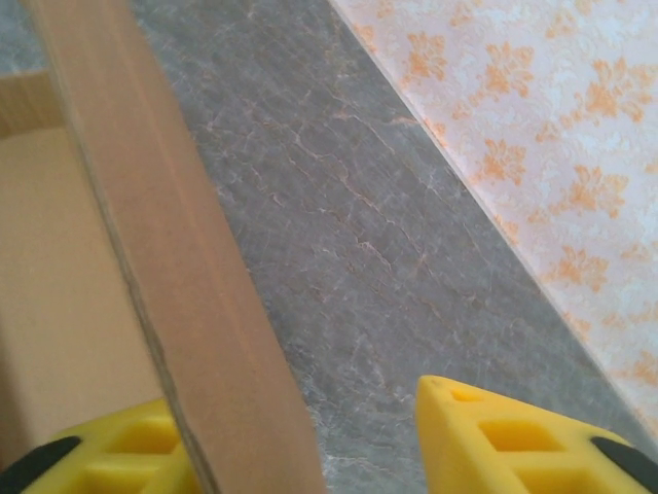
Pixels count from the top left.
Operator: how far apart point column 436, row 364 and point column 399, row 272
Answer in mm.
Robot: 91mm
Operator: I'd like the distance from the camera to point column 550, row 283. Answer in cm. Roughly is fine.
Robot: 46cm
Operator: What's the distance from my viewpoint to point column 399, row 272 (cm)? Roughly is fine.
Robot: 38cm
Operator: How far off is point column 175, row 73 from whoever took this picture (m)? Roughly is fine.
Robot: 0.35m
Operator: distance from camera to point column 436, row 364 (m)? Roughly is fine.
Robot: 0.37m
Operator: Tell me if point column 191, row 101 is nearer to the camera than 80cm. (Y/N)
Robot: Y
